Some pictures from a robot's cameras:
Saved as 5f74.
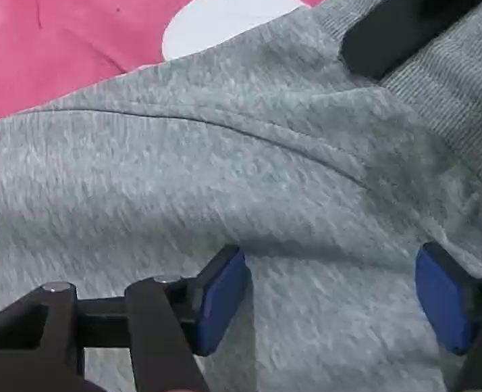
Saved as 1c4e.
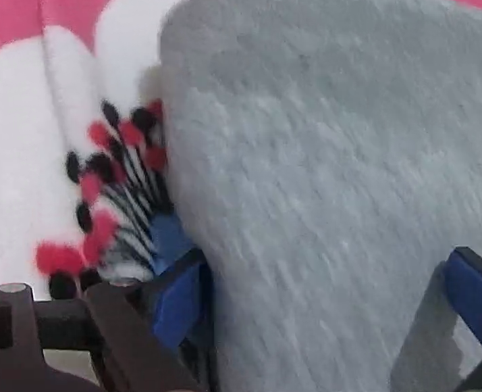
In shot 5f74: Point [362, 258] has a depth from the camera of 15.4 cm.
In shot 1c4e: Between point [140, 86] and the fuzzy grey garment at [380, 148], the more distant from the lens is point [140, 86].
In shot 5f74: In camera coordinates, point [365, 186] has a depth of 16.1 cm.
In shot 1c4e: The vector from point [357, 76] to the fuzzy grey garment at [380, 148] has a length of 2.5 cm.
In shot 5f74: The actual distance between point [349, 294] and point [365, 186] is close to 3.6 cm.
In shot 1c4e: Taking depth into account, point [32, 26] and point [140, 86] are 5.5 cm apart.
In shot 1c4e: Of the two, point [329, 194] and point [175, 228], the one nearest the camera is point [329, 194].
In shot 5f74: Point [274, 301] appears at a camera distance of 15.6 cm.
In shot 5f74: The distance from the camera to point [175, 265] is 16.7 cm.
